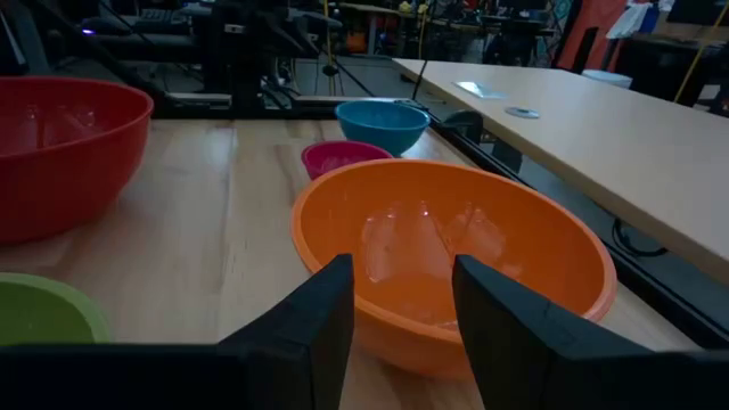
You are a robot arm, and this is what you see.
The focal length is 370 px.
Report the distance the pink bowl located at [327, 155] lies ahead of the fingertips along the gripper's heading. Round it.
39 centimetres.
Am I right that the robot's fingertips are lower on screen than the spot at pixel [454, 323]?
No.
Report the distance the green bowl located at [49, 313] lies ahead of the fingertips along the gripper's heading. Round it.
9 centimetres.
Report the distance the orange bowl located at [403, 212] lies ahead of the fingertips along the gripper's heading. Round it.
24 centimetres.
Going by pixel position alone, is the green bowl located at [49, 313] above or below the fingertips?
Below.
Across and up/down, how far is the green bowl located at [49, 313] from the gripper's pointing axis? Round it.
Left by 20 centimetres and down by 8 centimetres.
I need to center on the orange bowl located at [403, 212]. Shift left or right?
Right.
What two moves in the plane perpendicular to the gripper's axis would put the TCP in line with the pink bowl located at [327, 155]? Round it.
Left by 6 centimetres and down by 5 centimetres.
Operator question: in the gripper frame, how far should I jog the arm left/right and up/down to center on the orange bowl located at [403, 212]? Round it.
Right by 2 centimetres and down by 7 centimetres.
